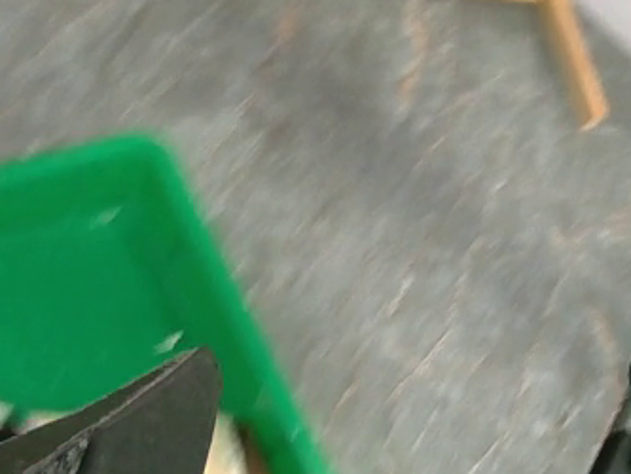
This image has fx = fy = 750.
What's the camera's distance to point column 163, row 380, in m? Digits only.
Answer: 0.124
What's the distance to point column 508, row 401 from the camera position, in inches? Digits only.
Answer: 19.3
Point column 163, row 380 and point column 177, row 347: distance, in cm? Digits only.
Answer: 32.1
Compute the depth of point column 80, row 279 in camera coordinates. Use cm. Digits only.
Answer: 44.0
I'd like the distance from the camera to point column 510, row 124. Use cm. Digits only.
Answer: 59.8
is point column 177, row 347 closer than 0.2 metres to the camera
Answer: no
